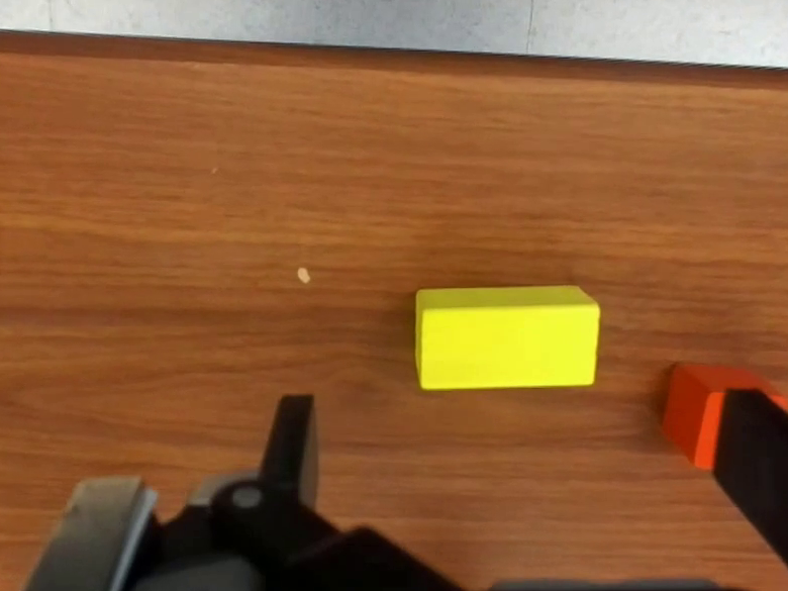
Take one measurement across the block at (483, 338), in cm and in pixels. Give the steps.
True size ~ 6.2 cm
Edge pixels: (415, 340), (599, 335)
Apparent size = sqrt((599 - 415)**2 + (340 - 335)**2) = 184 px
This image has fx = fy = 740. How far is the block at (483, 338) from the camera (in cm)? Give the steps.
Depth = focal length * true size / apparent size = 740 * 6.2 / 184 = 24.9 cm
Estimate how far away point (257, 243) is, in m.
0.268
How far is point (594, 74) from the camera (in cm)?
25.7
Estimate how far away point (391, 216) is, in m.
0.267
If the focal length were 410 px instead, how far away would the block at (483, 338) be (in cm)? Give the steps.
Depth = focal length * true size / apparent size = 410 * 6.2 / 184 = 13.8 cm
